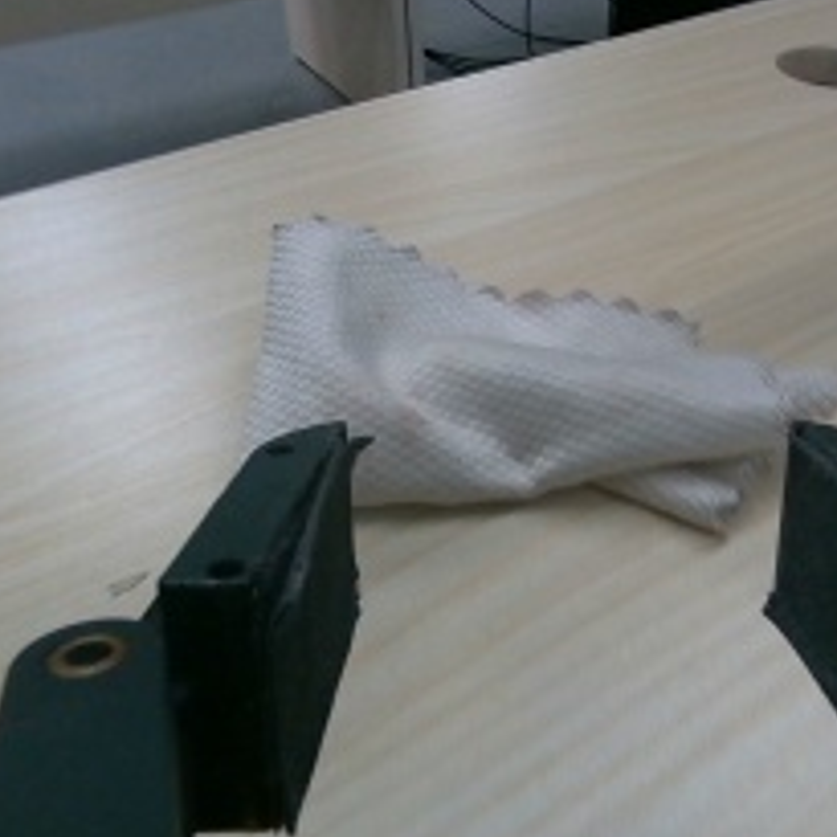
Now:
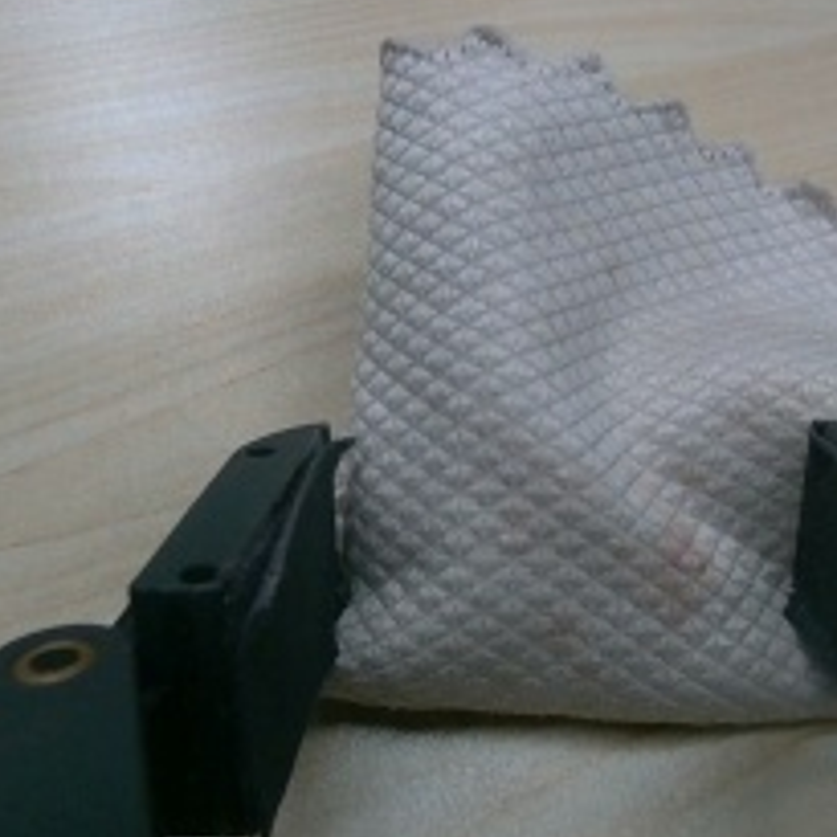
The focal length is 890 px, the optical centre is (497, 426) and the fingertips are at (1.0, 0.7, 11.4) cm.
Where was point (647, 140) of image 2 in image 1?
[398, 264]
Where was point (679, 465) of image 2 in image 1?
[414, 390]
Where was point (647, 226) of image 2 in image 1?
[400, 302]
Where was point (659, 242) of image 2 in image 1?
[407, 309]
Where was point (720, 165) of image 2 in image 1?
[438, 277]
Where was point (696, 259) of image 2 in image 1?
[427, 317]
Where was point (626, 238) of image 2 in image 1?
[389, 306]
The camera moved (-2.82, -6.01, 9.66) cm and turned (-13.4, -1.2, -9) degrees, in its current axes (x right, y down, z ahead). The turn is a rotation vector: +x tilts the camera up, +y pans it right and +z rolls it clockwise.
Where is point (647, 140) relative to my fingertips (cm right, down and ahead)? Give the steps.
Same point in image 1: (398, 264)
Lens distortion: small
Without the rotation = (398, 264) rotated by (13.4, 1.2, 9) degrees = (456, 23)
Disparity in x = 456 - 647 = -191 px
Pixels from centre = 456 - 497 = -41 px
Depth = (focal length * move right - pixels from centre * move ahead) / disparity = (890 * (-2.82) - (-41) * 9.66) / (-191) = (-2509.8 - (-396.06)) / (-191) = -2113.74 / (-191) = 11.1 cm
Right of the camera = (x - centre x) * depth / focal length = (647 - 497) * 11.1 / 890 = 1.9 cm
Down from the camera = (y - centre y) * depth / focal length = (140 - 426) * 11.1 / 890 = -3.6 cm
From the fingertips = (right, down, depth) - fingertips = (1.9, -3.6, 11.1) - (1.0, 0.7, 11.4) = (0.9, -4.3, -0.3) cm
Between the fingers? no
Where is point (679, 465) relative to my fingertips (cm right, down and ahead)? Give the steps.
Same point in image 1: (414, 390)
Lens distortion: small
Without the rotation = (414, 390) rotated by (13.4, 1.2, 9) degrees = (454, 165)
Disparity in y = 165 - 465 = -300 px
Pixels from centre = 165 - 426 = -261 px
Depth = (focal length * move down - pixels from centre * move ahead) / disparity = (890 * (-6.01) - (-261) * 9.66) / (-300) = (-5348.9 - (-2521.26)) / (-300) = -2827.64 / (-300) = 9.4 cm
Right of the camera = (x - centre x) * depth / focal length = (679 - 497) * 9.4 / 890 = 1.9 cm
Down from the camera = (y - centre y) * depth / focal length = (465 - 426) * 9.4 / 890 = 0.4 cm
From the fingertips = (right, down, depth) - fingertips = (1.9, 0.4, 9.4) - (1.0, 0.7, 11.4) = (0.9, -0.3, -2.0) cm
Between the fingers? yes
